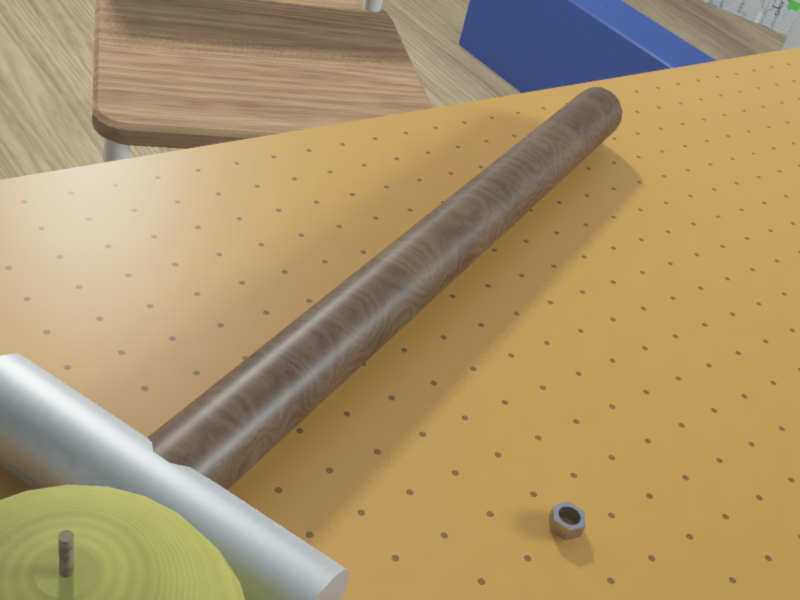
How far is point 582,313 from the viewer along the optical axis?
1.268 feet

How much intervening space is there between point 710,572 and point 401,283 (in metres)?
0.131

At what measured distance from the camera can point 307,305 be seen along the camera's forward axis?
14.08 inches

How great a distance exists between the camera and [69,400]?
0.876 feet

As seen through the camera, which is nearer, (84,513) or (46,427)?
(84,513)

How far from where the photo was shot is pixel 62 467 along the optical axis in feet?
0.841

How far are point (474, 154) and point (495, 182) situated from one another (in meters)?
0.069

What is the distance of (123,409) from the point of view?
30.3 centimetres

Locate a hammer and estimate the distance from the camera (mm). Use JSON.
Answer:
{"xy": [286, 373], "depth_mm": 293}

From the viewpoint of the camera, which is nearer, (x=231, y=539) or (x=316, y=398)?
(x=231, y=539)

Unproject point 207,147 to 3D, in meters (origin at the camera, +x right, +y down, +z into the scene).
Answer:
(-0.080, -0.063, 0.423)

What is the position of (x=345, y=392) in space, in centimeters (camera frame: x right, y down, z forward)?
(-1.8, 3.0, 32.8)

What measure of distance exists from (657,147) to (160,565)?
0.383 metres

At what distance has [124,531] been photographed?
0.626ft

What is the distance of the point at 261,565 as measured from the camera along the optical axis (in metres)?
0.240

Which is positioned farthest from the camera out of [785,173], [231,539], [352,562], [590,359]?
[785,173]

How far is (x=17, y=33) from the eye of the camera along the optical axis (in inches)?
87.87

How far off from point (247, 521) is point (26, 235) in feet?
0.532
